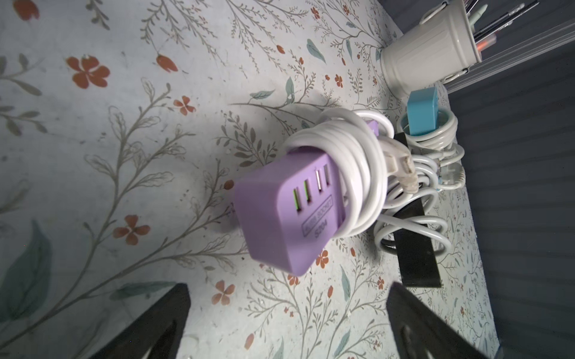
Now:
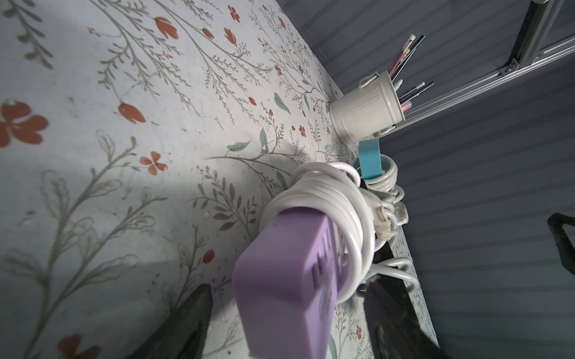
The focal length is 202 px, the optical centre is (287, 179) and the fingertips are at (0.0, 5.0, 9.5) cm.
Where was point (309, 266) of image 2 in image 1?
[289, 187]
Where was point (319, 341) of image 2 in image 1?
[306, 257]
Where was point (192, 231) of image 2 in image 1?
[215, 163]
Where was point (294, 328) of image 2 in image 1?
[277, 235]
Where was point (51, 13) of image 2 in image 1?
out of view
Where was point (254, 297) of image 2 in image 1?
[248, 209]
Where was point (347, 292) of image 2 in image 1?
[345, 229]
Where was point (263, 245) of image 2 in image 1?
[261, 173]
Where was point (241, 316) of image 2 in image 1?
[241, 225]
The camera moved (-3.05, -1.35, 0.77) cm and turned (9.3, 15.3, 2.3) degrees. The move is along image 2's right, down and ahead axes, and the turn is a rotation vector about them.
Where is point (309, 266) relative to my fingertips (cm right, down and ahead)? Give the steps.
Same point in image 1: (289, 187)
Lens distortion: small
Without the rotation = (289, 187) rotated by (-9.3, -15.3, -2.3) degrees = (234, 222)
Shift in x = 234 − 309 = -75 px
Pixels from centre = 234 − 287 = -53 px
Depth = (focal length × move right − pixels from centre × move ahead) / shift = (202 × (-3.05) − (-53) × 0.77) / (-75) = (-616.1 − (-40.81)) / (-75) = -575.29 / (-75) = 7.7 cm
Right of the camera ≈ 0.8 cm
Down from the camera ≈ 3.1 cm
Offset = (right, down, depth) − fingertips = (0.8, 3.1, 7.7) − (0.0, 5.0, 9.5) = (0.8, -1.9, -1.8) cm
Would the fingertips close on that exact spot? no
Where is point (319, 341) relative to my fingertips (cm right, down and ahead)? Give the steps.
Same point in image 1: (306, 257)
Lens distortion: small
Without the rotation = (306, 257) rotated by (-9.3, -15.3, -2.3) degrees = (255, 299)
Shift in x = 255 − 319 = -64 px
Pixels from centre = 255 − 287 = -32 px
Depth = (focal length × move right − pixels from centre × move ahead) / shift = (202 × (-3.05) − (-32) × 0.77) / (-64) = (-616.1 − (-24.64)) / (-64) = -591.46 / (-64) = 9.2 cm
Right of the camera ≈ 1.5 cm
Down from the camera ≈ 7.0 cm
Offset = (right, down, depth) − fingertips = (1.5, 7.0, 9.2) − (0.0, 5.0, 9.5) = (1.5, 2.0, -0.3) cm
Would the fingertips close on that exact spot? maybe
